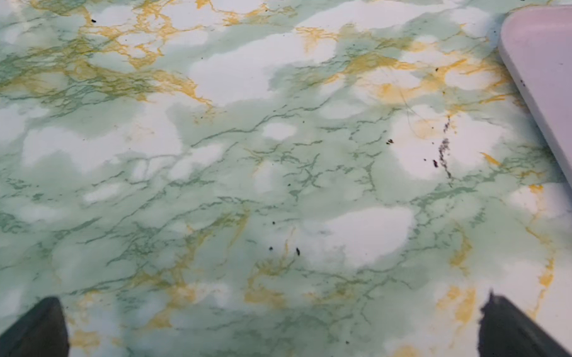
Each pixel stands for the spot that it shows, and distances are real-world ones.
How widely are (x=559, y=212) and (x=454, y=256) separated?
56 mm

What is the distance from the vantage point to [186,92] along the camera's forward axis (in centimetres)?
24.1

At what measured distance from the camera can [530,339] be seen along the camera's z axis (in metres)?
0.08

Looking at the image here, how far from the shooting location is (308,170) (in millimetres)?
218

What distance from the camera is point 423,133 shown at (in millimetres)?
230

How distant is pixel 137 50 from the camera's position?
258 millimetres

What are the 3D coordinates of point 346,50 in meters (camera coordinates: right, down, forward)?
(0.038, -0.077, 0.260)

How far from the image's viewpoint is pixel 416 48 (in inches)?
10.29

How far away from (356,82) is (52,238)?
0.17 meters

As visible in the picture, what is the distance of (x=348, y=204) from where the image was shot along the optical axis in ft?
0.69

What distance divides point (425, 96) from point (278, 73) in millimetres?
85

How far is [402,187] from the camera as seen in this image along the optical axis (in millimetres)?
213

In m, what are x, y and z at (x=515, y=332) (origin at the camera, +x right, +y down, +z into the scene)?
(0.040, 0.024, 0.085)

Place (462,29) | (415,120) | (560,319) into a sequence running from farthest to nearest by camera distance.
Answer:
1. (462,29)
2. (415,120)
3. (560,319)

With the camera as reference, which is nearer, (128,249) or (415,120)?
(128,249)

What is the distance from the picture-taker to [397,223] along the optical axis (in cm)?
20.5

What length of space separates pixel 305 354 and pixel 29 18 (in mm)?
268

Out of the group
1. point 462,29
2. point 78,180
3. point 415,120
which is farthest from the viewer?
point 462,29

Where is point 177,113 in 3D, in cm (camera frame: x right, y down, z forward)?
(-6.1, -3.5, 23.4)

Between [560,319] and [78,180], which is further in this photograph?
[78,180]

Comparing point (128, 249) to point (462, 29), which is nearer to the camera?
point (128, 249)

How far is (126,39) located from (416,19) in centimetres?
19.4

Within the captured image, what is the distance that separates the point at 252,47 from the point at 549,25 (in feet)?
0.62
